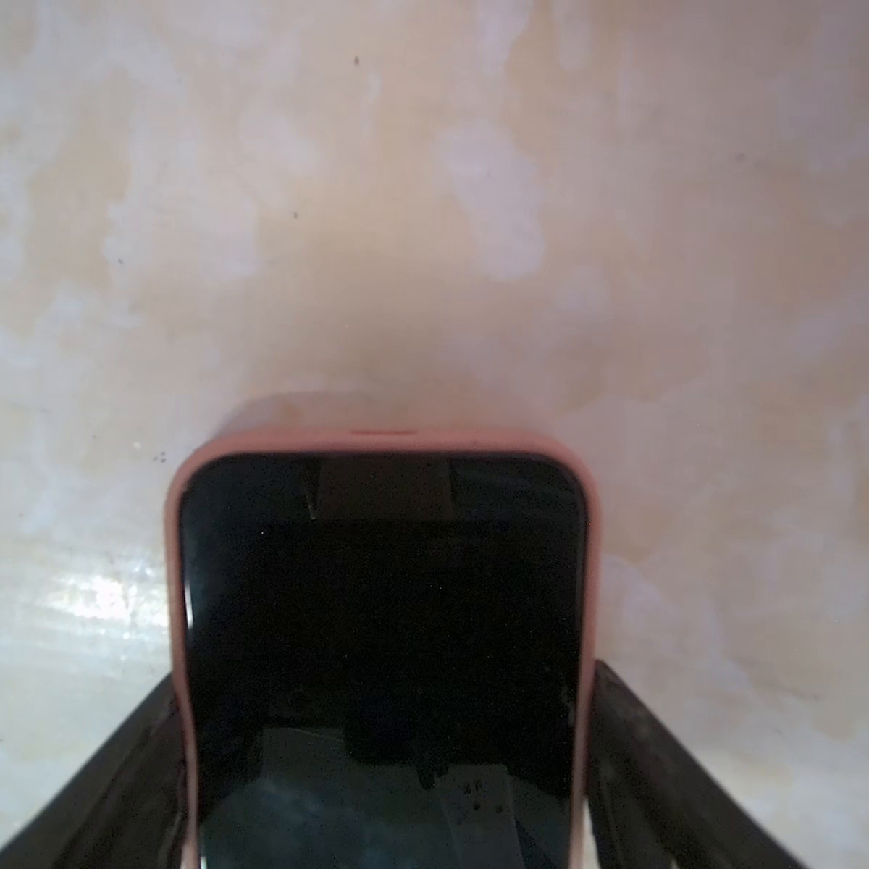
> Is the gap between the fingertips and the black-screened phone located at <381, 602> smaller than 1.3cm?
no
